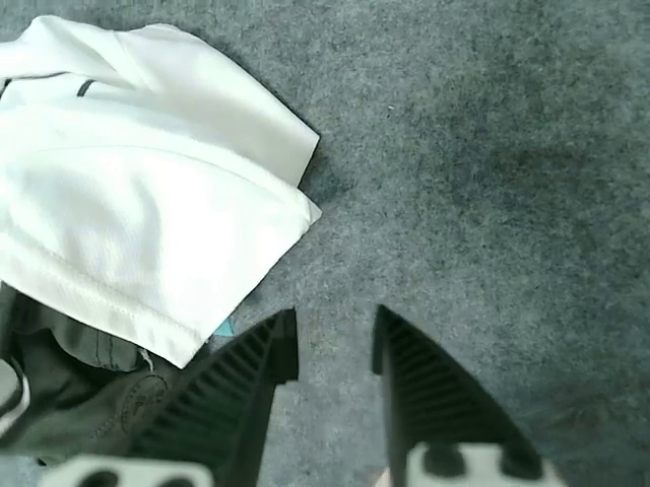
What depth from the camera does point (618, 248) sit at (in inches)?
9.00

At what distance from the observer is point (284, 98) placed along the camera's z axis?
25.7 centimetres

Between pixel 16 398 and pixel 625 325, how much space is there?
314 millimetres

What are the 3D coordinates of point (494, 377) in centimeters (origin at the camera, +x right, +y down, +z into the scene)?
(8.8, 6.9, 23.9)

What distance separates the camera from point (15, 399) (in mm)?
241

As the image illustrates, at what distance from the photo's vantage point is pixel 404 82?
9.72 inches

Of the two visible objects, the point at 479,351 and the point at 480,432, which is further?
the point at 479,351

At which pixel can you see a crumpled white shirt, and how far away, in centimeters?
[133, 203], 19.7 centimeters

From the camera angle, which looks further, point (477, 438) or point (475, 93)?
point (475, 93)

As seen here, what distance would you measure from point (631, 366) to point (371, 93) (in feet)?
0.630

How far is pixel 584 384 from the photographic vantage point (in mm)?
231

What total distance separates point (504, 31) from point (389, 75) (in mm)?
61

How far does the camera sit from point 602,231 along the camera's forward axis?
23.0 cm

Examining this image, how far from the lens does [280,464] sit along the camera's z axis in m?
0.262

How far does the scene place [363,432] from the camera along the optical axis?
9.85 inches

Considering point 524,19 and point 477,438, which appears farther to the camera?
point 524,19

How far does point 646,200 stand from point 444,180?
0.097 metres

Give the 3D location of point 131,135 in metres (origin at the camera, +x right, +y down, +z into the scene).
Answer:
(-0.082, -0.047, 0.197)
